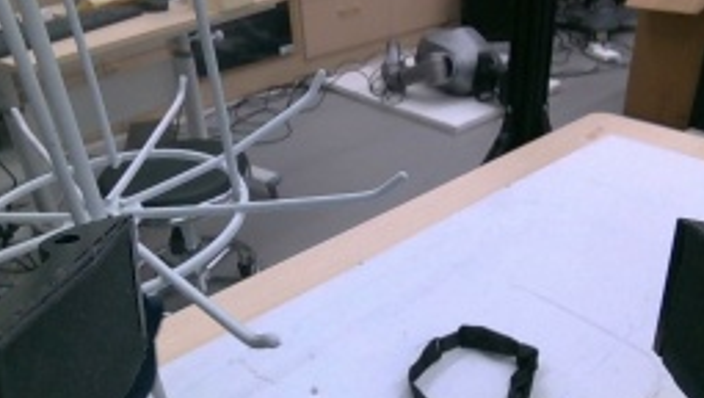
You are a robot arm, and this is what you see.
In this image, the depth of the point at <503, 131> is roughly 1.674 m.
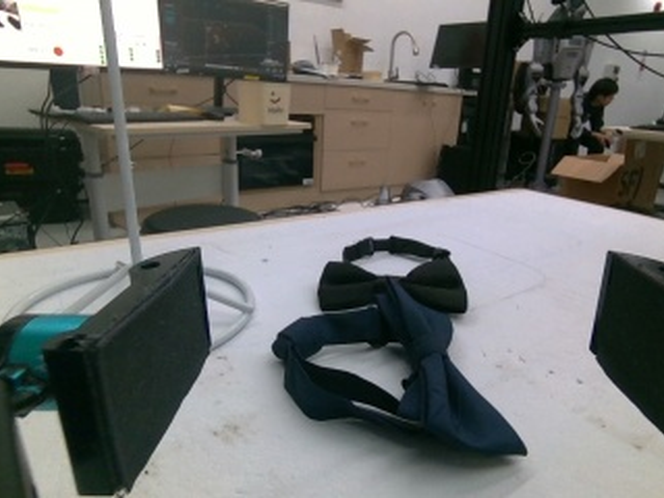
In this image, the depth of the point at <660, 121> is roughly 1.945 m.
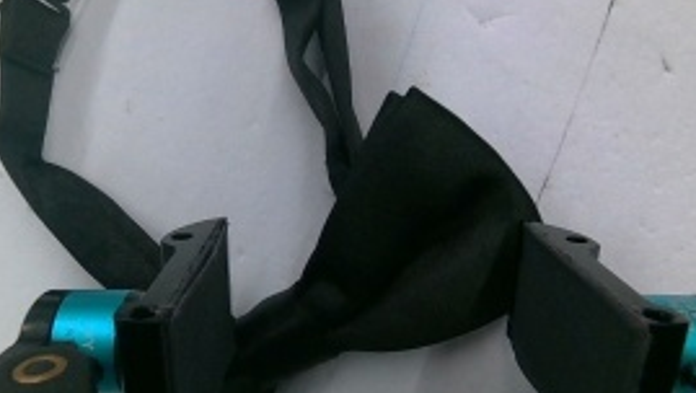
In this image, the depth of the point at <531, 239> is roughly 0.090 m.
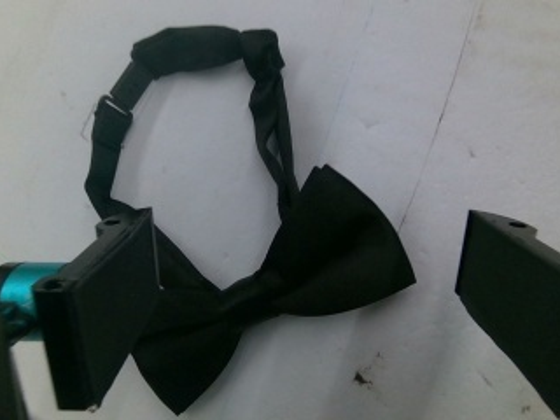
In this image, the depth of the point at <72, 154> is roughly 0.157 m.
